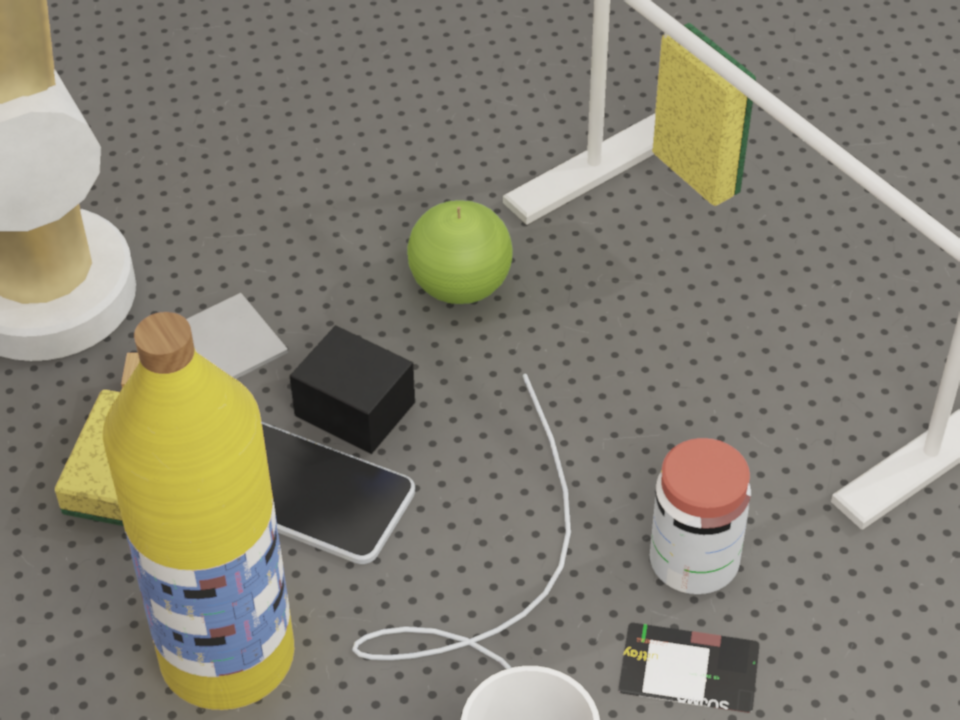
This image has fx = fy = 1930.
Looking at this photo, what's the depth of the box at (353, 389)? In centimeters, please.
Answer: about 134 centimetres
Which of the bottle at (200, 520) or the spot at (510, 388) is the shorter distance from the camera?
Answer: the bottle at (200, 520)
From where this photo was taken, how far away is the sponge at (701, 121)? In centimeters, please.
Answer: about 138 centimetres
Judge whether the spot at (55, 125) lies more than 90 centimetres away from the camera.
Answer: yes
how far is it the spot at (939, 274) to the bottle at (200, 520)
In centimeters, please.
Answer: about 66 centimetres
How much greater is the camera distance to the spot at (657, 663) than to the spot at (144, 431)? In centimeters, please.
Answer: about 20 centimetres
